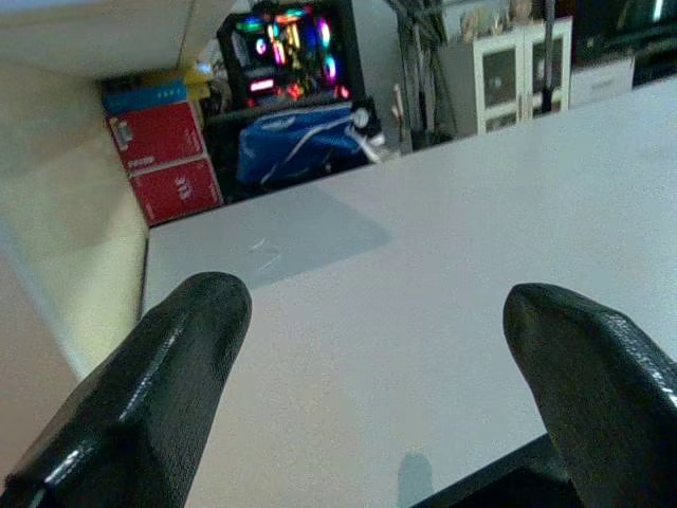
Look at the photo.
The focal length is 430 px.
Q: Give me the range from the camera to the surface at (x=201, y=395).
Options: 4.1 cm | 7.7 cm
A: 7.7 cm
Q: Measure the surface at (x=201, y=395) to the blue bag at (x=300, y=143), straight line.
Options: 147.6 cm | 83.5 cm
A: 83.5 cm
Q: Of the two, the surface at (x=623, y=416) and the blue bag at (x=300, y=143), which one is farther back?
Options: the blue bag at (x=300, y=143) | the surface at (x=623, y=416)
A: the blue bag at (x=300, y=143)
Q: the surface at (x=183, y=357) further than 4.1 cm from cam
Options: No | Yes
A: Yes
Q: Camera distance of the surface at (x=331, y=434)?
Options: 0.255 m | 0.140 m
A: 0.255 m
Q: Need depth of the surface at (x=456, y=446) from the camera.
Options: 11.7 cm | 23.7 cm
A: 23.7 cm
